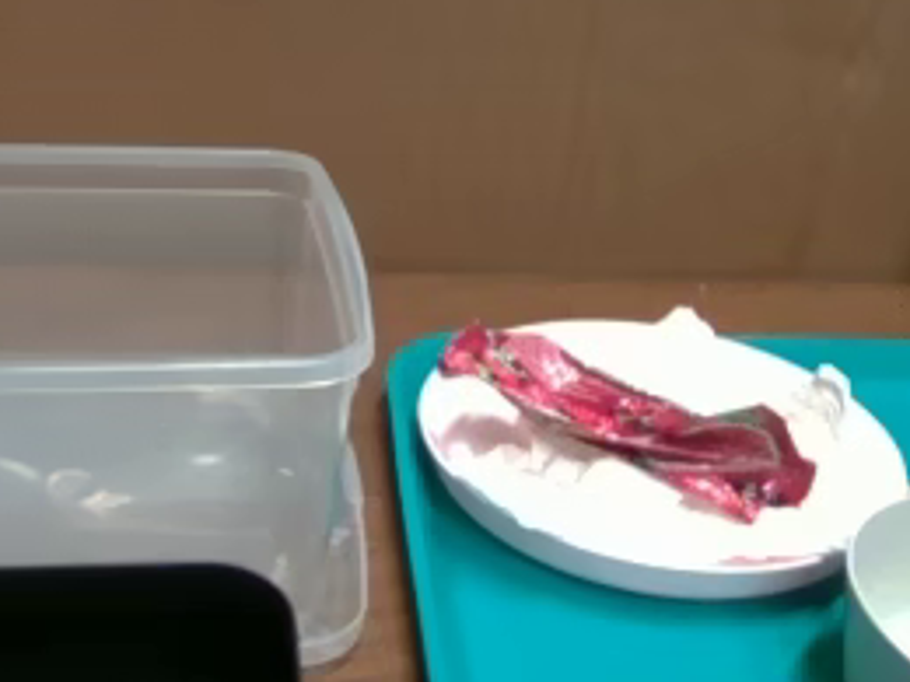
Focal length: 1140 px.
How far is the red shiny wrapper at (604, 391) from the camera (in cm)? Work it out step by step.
Real size: about 13.5 cm
Endpoints: (470, 326), (806, 490)
Apparent size = sqrt((806 - 470)^2 + (490 - 326)^2) = 374 px
Distance = focal length * real size / apparent size = 1140 * 13.5 / 374 = 41.1 cm
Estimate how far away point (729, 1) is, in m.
0.573
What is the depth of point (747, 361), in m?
0.504
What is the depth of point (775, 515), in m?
0.410
